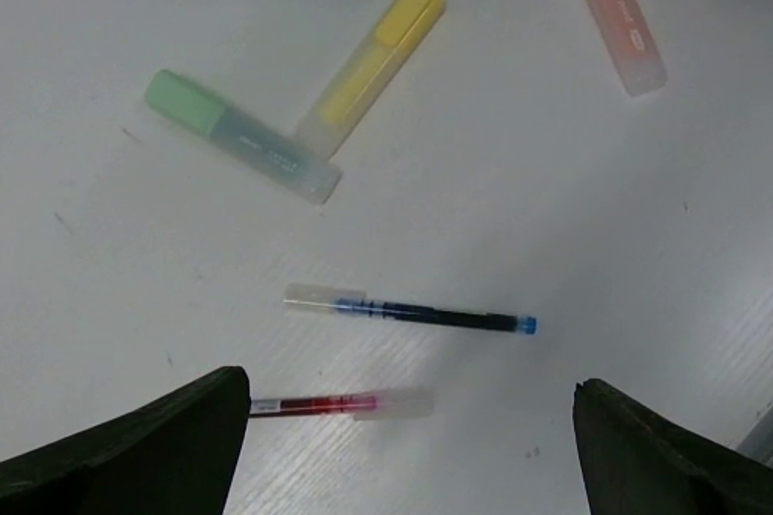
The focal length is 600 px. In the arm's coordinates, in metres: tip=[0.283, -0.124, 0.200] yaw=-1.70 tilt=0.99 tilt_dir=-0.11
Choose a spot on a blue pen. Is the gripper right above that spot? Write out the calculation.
Blue pen: at (432, 316)
Where the gripper would land: (430, 386)
Offset right in the picture ≈ 0.001 m
Offset up in the picture ≈ 0.038 m
Picture right, in the arm's axes = (cos(yaw), sin(yaw)) = (cos(-1.70), sin(-1.70)) = (-0.129, -0.992)
Picture up, in the arm's axes = (-sin(yaw), cos(yaw)) = (0.992, -0.129)
Move = offset right × picture right + offset up × picture up = 0.001 × (-0.129, -0.992) + 0.038 × (0.992, -0.129) = (0.038, -0.006) m
Target = tip + move = (0.283, -0.124) + (0.038, -0.006) = (0.321, -0.130) m
Distance to move = √(0.038² + (-0.006)²) = 0.038 m
Lined up (within 0.02 m)? 0.038 ≥ 0.02, so no
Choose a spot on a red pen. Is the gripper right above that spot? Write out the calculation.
Red pen: at (325, 403)
Where the gripper would land: (430, 386)
Offset right in the picture ≈ -0.058 m
Offset up in the picture ≈ -0.011 m
Picture right, in the arm's axes = (cos(yaw), sin(yaw)) = (cos(-1.70), sin(-1.70)) = (-0.129, -0.992)
Picture up, in the arm's axes = (-sin(yaw), cos(yaw)) = (0.992, -0.129)
Move = offset right × picture right + offset up × picture up = -0.058 × (-0.129, -0.992) + (-0.011) × (0.992, -0.129) = (-0.003, 0.059) m
Target = tip + move = (0.283, -0.124) + (-0.003, 0.059) = (0.280, -0.065) m
Distance to move = √((-0.003)² + 0.059²) = 0.059 m
Lined up (within 0.02 m)? 0.059 ≥ 0.02, so no
